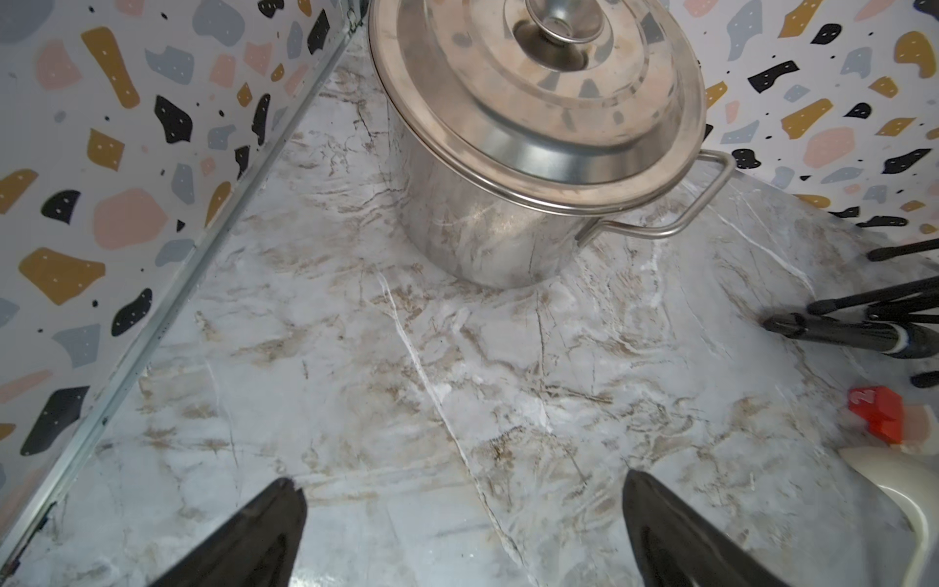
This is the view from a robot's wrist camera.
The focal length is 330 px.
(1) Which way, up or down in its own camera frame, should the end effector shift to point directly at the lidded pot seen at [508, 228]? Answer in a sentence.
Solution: Go up.
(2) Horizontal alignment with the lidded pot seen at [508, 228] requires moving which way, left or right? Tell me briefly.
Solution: Right.
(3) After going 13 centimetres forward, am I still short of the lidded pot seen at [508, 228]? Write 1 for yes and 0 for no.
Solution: 1
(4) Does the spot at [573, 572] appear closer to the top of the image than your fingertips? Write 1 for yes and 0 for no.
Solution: 0.
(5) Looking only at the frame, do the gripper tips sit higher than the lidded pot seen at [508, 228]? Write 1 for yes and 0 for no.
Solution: 0.
